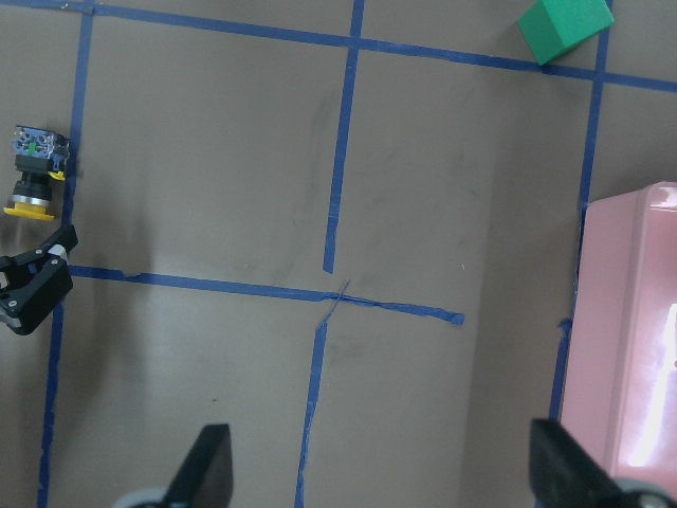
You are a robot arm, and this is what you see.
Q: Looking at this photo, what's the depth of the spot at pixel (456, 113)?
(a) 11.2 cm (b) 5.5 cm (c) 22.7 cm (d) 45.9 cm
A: d
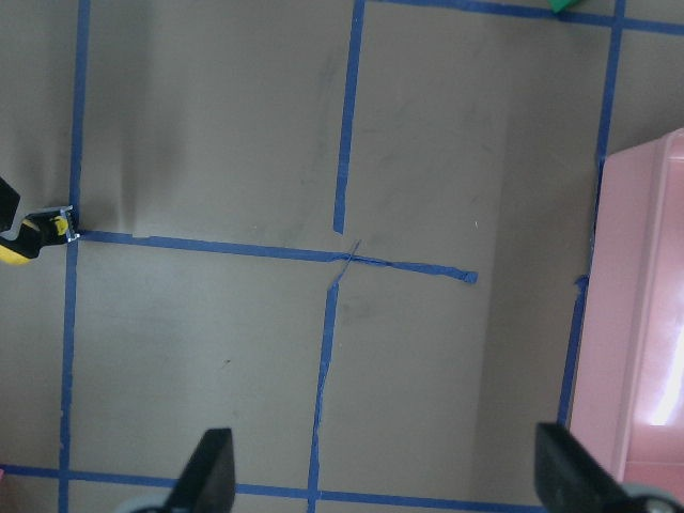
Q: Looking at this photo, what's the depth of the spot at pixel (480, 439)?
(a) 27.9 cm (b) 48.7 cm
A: b
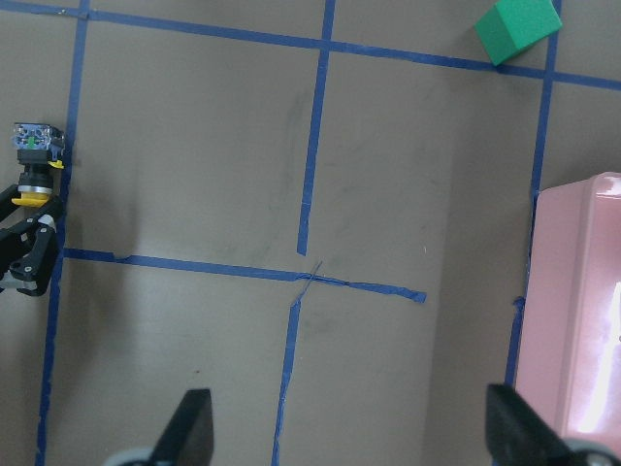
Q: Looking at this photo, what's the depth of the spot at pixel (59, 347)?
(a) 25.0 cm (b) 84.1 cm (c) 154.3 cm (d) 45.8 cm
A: d
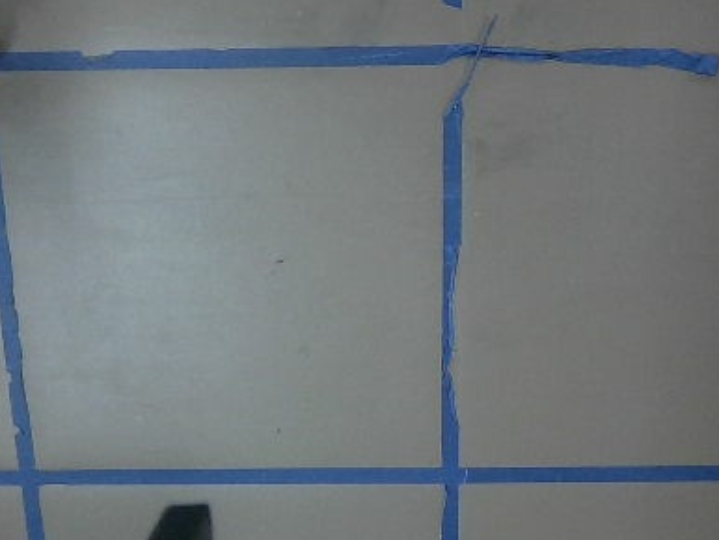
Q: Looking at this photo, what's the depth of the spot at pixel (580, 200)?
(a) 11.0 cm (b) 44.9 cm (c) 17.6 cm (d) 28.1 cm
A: b
